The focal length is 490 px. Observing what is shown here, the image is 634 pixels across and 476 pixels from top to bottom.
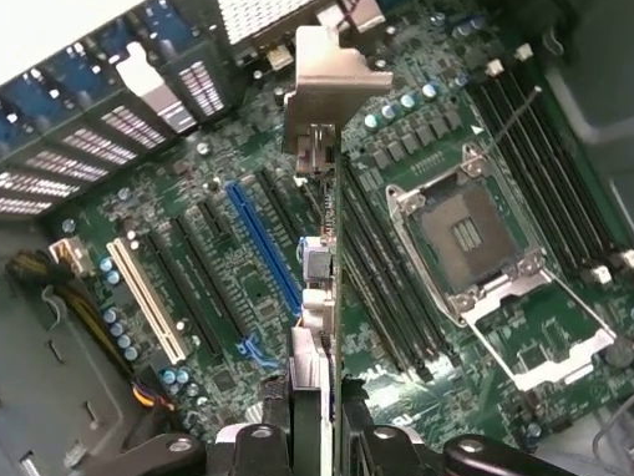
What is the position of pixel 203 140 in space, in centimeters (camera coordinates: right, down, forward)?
(-7.3, -6.3, 31.2)

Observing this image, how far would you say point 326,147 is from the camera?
146 millimetres

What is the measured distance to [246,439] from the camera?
0.102m

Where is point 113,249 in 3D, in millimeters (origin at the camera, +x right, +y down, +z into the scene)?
(-126, 7, 295)

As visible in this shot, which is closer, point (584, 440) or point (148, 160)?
point (148, 160)

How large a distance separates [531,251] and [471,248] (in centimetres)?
3.8

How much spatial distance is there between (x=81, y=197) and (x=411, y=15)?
242 mm

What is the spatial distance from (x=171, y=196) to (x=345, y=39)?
0.481ft

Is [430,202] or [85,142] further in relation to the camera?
[430,202]

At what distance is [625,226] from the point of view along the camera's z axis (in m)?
0.324

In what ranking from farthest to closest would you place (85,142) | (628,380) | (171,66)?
1. (628,380)
2. (85,142)
3. (171,66)

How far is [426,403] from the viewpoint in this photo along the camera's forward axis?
0.321 meters

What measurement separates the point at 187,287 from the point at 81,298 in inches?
2.54

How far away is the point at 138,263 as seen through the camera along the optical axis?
30.7cm

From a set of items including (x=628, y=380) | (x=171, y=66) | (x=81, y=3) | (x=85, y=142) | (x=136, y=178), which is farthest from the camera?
(x=628, y=380)

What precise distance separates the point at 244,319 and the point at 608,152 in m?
0.247

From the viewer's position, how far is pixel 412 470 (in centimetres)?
9.0

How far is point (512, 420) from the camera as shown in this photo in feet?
1.066

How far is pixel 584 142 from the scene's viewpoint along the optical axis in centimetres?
32.3

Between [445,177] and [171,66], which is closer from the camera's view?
[171,66]

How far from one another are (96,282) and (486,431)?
0.272 m

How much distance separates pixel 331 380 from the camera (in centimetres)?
14.2

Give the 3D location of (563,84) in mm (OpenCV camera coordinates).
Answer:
(153, -96, 317)
